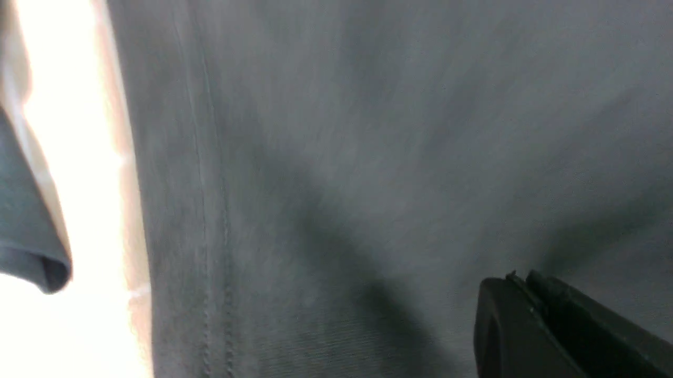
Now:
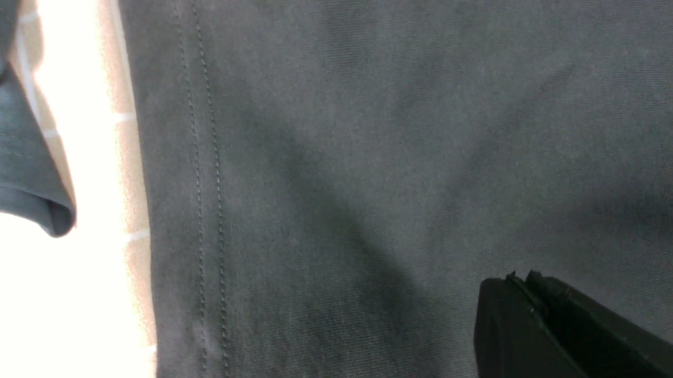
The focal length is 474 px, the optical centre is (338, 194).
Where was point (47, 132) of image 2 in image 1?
[40, 175]
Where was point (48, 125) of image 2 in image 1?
[40, 167]
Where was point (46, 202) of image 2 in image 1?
[40, 259]
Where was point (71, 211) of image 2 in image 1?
[67, 266]
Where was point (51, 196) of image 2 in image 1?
[46, 252]
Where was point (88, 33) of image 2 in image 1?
[85, 67]
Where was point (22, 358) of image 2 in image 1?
out of view
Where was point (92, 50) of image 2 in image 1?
[89, 85]
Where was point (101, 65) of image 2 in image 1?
[99, 102]
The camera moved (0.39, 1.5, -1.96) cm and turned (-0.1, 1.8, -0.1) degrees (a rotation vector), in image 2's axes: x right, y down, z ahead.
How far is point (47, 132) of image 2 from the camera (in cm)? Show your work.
Same point in image 1: (40, 175)
Lens distortion: small
With the camera's turn undone = (40, 175) rotated by (0.1, -1.8, 0.1) degrees = (19, 173)
Disparity in y = 173 - 132 = 41 px
Pixels from centre = 173 - 194 = -21 px
Depth = (focal length * move down - pixels from centre * move ahead) / disparity = (474 * 1.5 - (-21) * (-1.96)) / 41 = (711 - 41.16) / 41 = 669.84 / 41 = 16.3 cm
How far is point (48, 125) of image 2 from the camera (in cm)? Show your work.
Same point in image 1: (40, 167)
Lens distortion: small
With the camera's turn undone = (40, 167) rotated by (0.1, -1.8, 0.1) degrees = (19, 165)
Disparity in y = 165 - 125 = 40 px
Pixels from centre = 165 - 194 = -29 px
Depth = (focal length * move down - pixels from centre * move ahead) / disparity = (474 * 1.5 - (-29) * (-1.96)) / 40 = (711 - 56.84) / 40 = 654.16 / 40 = 16.4 cm
